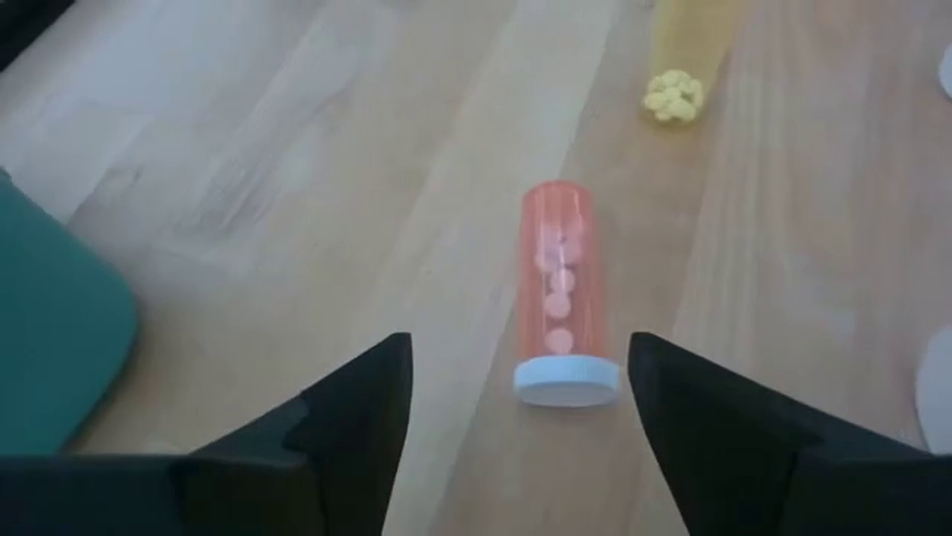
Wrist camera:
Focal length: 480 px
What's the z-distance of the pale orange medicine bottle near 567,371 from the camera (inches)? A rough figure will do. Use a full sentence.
The camera is separated from the pale orange medicine bottle near 567,371 by 5 inches.

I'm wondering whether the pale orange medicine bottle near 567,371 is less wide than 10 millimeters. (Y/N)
N

